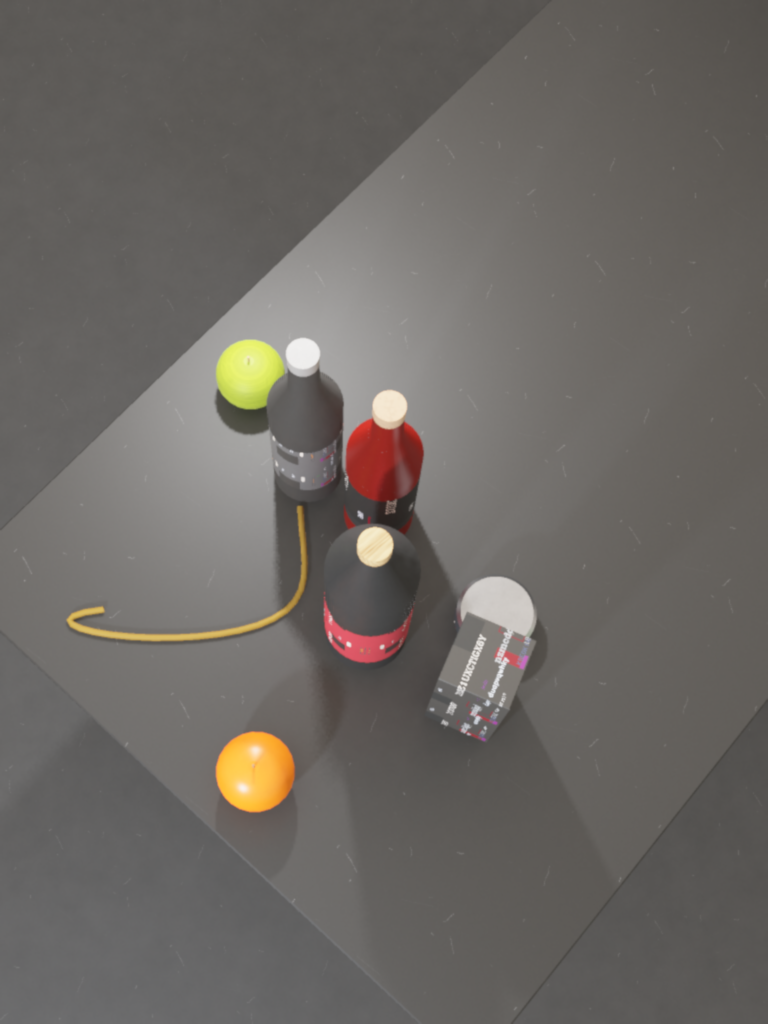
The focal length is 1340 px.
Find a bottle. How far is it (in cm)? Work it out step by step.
Location: (369, 595)
Edge pixels: (324, 597), (415, 597)
Apparent size = 415 - 324 = 91 px
Actual size ~ 8.5 cm
Depth = focal length * actual size / apparent size = 1340 * 8.5 / 91 = 125.2 cm
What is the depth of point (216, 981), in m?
1.954
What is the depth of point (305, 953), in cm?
197.1
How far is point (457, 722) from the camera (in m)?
1.368
